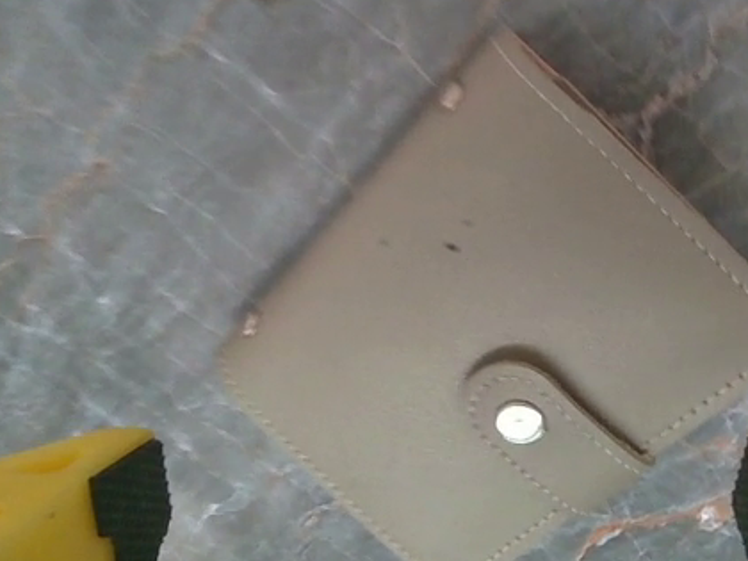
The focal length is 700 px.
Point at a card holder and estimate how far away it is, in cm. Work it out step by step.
Position in the image: (494, 328)
Edge pixels: (353, 191), (635, 476)
Size in pixels = sqrt((635 - 353)**2 + (476 - 191)**2) = 401 px
Real size ~ 8.2 cm
Distance = focal length * real size / size in pixels = 700 * 8.2 / 401 = 14.3 cm
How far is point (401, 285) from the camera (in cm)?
14.5
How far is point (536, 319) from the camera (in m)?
0.14
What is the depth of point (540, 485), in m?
0.15
